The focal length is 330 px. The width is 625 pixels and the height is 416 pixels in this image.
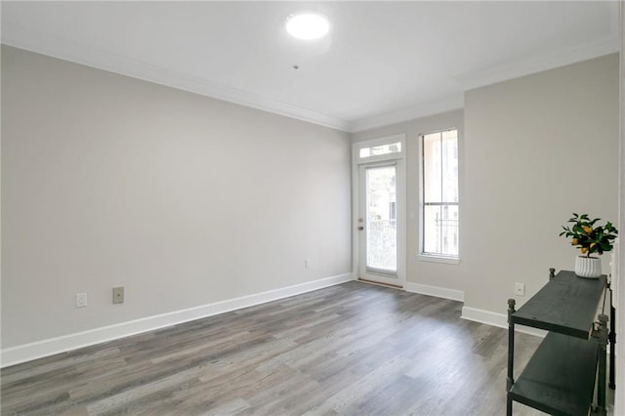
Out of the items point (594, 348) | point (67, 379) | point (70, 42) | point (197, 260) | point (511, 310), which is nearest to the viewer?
point (511, 310)

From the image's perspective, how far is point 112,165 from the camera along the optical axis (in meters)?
3.13

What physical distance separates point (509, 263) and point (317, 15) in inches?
117

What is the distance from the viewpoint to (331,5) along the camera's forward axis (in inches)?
91.9

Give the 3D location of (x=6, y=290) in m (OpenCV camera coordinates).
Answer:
(-2.44, 0.66, 2.60)

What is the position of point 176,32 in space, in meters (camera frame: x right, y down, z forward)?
(-1.12, -1.44, 2.68)

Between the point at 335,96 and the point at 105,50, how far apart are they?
2503mm

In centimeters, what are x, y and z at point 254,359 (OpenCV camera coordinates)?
(-48, 125, 268)

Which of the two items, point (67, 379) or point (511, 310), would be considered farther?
point (67, 379)

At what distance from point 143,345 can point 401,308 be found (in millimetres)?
2831

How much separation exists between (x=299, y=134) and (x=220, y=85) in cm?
139

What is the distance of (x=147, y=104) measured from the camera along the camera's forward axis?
11.0 feet

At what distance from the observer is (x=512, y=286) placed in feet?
11.0

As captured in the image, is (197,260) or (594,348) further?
(197,260)

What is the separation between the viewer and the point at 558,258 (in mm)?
3064

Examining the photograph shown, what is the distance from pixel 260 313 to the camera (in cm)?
384

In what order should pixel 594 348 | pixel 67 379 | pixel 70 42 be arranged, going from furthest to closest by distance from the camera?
1. pixel 70 42
2. pixel 67 379
3. pixel 594 348

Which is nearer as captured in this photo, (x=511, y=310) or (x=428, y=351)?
(x=511, y=310)

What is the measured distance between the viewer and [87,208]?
9.78ft

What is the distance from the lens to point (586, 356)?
192 cm

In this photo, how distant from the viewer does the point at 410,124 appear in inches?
189

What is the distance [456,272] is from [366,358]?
2250 mm

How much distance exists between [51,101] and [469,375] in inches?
160
